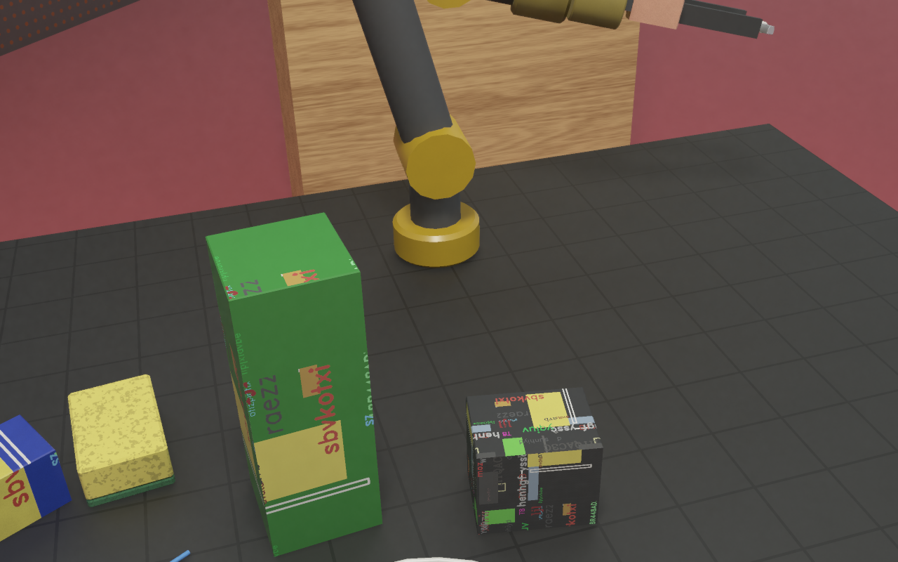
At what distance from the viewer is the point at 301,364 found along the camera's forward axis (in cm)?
55.4

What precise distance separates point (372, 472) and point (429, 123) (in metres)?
0.353

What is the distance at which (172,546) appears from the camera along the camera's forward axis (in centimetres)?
63.4

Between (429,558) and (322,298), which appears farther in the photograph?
(429,558)

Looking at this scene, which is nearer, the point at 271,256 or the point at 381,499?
the point at 271,256

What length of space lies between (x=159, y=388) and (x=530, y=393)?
1.027ft

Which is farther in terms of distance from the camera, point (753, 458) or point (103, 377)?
point (103, 377)

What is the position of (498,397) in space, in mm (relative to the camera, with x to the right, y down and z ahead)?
(33, 78, 647)

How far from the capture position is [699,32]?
347.3 centimetres

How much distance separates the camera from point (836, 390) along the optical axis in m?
0.750

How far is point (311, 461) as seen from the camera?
0.594 meters

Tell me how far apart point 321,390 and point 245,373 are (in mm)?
49

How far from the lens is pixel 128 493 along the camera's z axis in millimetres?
670

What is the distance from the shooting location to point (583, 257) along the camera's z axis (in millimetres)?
927

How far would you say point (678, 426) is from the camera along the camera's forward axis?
719 mm

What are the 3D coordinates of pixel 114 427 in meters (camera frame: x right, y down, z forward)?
(-0.237, 0.104, 0.683)

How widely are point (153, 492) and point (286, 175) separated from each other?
1962 millimetres
